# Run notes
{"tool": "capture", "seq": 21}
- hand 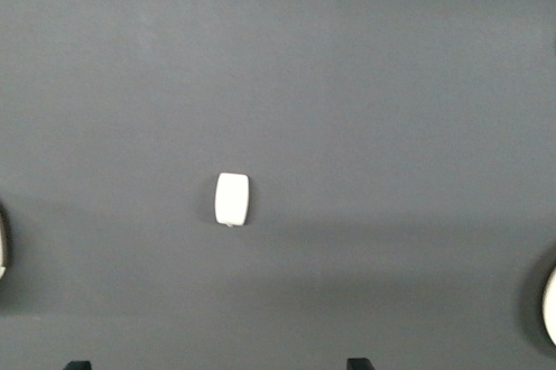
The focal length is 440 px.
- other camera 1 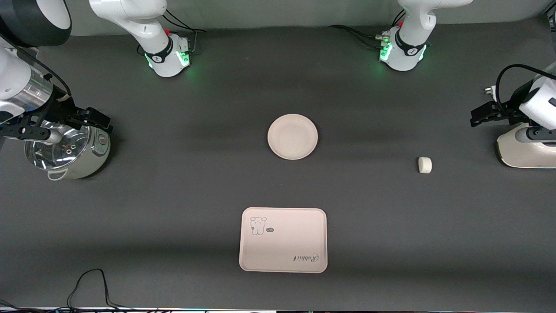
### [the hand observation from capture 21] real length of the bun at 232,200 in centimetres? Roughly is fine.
7 centimeters.

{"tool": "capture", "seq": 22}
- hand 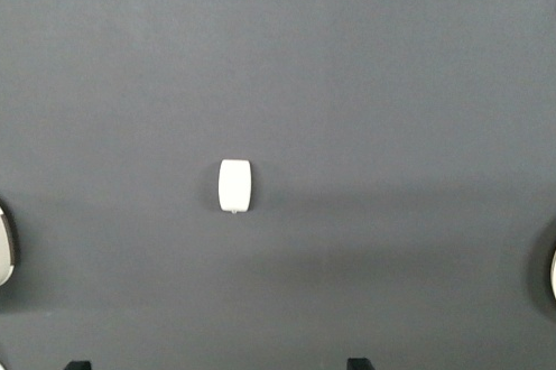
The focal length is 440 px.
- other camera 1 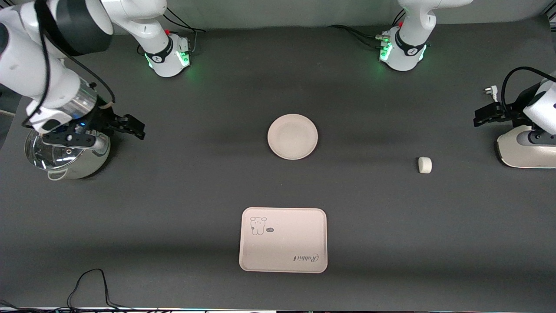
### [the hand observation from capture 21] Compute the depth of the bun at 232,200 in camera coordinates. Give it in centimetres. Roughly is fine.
Approximately 52 centimeters.

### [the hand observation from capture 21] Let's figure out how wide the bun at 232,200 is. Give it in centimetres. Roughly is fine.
Somewhere near 4 centimeters.

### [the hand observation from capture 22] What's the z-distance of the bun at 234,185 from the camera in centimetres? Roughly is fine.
That's 51 centimeters.

